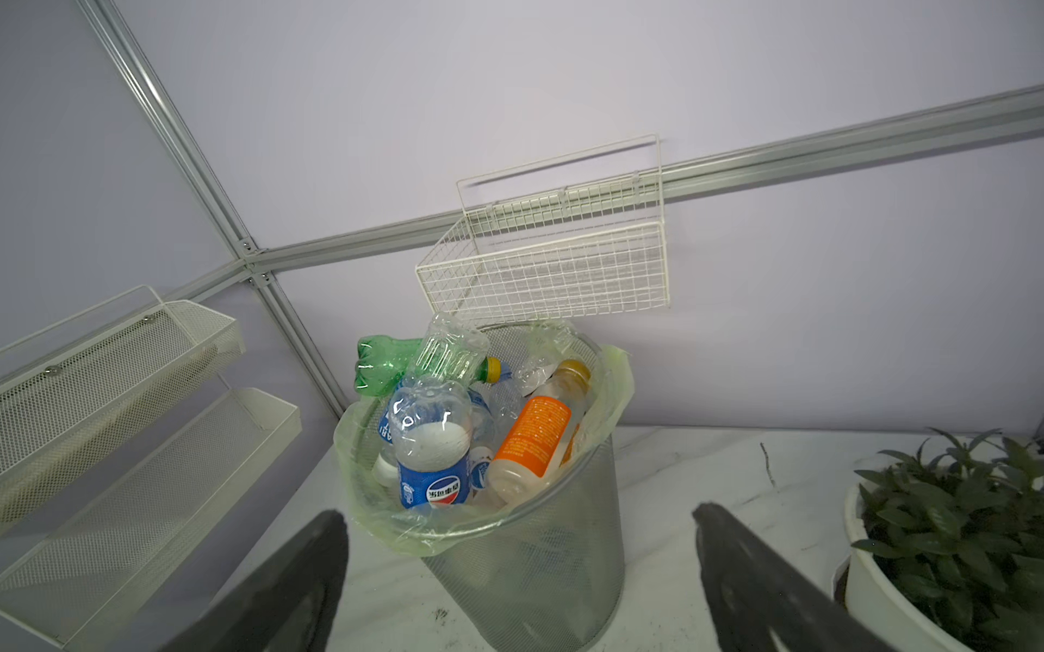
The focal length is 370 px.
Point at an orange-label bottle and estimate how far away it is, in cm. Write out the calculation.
Pixel: (538, 431)
Opposite edges: (514, 423), (558, 444)
Size in pixels = sqrt((558 - 514)**2 + (444 - 423)**2) = 49 px
Physical size ~ 4.2 cm
Distance from the camera = focal length * physical size / size in pixels = 370 * 4.2 / 49 = 31.7 cm
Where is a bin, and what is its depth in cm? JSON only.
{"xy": [527, 566], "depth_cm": 30.3}
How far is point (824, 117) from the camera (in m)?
0.38
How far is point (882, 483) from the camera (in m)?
0.33
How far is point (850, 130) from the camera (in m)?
0.37
